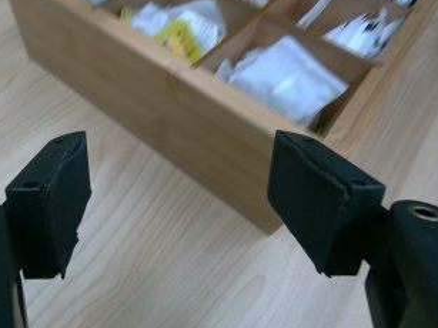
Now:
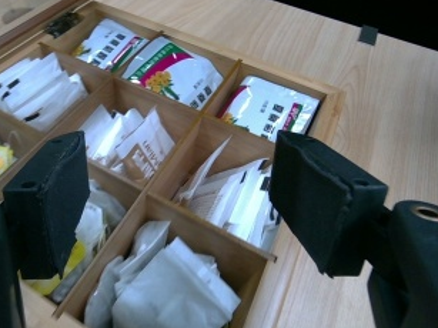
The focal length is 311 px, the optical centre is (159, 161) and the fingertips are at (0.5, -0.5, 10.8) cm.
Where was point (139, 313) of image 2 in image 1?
[256, 86]
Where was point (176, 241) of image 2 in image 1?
[290, 38]
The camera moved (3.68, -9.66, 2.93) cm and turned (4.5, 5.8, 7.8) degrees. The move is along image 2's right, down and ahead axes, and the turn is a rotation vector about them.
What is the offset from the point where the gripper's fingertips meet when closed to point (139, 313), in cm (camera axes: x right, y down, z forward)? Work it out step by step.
In image 1: (256, 86)
Lens distortion: small
Without the rotation = (256, 86) rotated by (-4.5, -5.8, -7.8) degrees = (212, 103)
Shift in y = 103 − 313 = -210 px
Pixels from centre = 103 − 161 = -58 px
Depth = (focal length × move down − pixels from centre × move ahead) ÷ shift = (311 × (-9.66) − (-58) × 2.93) ÷ (-210) = (-3004.26 − (-169.94)) ÷ (-210) = -2834.32 ÷ (-210) = 13.5 cm
Right of the camera = (x − centre x) × depth ÷ focal length = (139 − 159) × 13.5 ÷ 311 = -0.9 cm
Down from the camera = (y − centre y) × depth ÷ focal length = (313 − 161) × 13.5 ÷ 311 = 6.6 cm
Offset = (right, down, depth) − fingertips = (-0.9, 6.6, 13.5) − (0.5, -0.5, 10.8) = (-1.4, 7.1, 2.7) cm
Would the fingertips close on that exact spot? no
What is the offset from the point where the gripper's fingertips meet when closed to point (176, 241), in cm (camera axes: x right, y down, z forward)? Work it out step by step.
In image 1: (290, 38)
Lens distortion: small
Without the rotation = (290, 38) rotated by (-4.5, -5.8, -7.8) degrees = (236, 56)
Shift in y = 56 − 241 = -185 px
Pixels from centre = 56 − 161 = -105 px
Depth = (focal length × move down − pixels from centre × move ahead) ÷ shift = (311 × (-9.66) − (-105) × 2.93) ÷ (-185) = (-3004.26 − (-307.65)) ÷ (-185) = -2696.61 ÷ (-185) = 14.6 cm
Right of the camera = (x − centre x) × depth ÷ focal length = (176 − 159) × 14.6 ÷ 311 = 0.8 cm
Down from the camera = (y − centre y) × depth ÷ focal length = (241 − 161) × 14.6 ÷ 311 = 3.8 cm
Offset = (right, down, depth) − fingertips = (0.8, 3.8, 14.6) − (0.5, -0.5, 10.8) = (0.3, 4.3, 3.8) cm
Would the fingertips close on that exact spot? no
